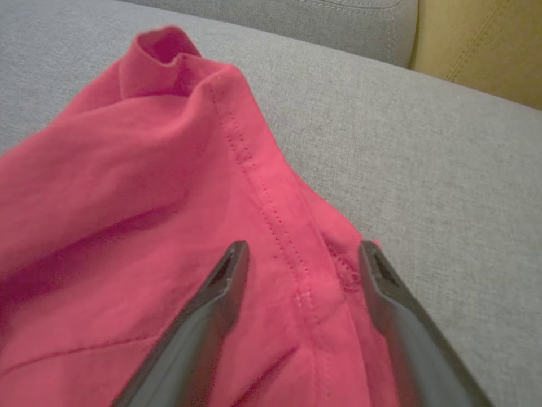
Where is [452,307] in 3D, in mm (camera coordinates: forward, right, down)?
(108, 78, 45)

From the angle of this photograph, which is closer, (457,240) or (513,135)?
(457,240)

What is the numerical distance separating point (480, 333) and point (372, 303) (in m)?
0.063

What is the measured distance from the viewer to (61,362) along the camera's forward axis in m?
0.092

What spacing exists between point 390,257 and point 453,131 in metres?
0.105

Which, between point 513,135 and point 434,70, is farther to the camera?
point 434,70

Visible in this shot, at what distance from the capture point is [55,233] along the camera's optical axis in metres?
0.107

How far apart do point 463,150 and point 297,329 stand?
145 mm

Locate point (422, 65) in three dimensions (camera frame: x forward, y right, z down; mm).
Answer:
(338, 188, -172)

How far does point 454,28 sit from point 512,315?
30.3 cm

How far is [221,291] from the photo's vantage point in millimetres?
85

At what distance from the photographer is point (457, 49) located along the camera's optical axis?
0.929 ft

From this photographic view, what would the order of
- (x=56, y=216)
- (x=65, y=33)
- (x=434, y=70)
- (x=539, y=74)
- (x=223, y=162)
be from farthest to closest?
1. (x=434, y=70)
2. (x=539, y=74)
3. (x=65, y=33)
4. (x=223, y=162)
5. (x=56, y=216)

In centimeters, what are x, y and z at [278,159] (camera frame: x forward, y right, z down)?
(12.8, 0.4, -2.0)

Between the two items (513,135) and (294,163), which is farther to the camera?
(513,135)

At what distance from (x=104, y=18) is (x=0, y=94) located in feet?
0.295

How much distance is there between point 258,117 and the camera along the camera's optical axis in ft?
0.454

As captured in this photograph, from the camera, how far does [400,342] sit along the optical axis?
0.065 m

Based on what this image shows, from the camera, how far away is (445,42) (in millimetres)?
297

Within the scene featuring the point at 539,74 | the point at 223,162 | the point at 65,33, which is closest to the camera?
the point at 223,162

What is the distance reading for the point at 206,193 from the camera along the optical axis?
0.129 metres

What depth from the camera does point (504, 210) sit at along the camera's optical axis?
13.6cm

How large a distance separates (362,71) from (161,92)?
13.8 centimetres
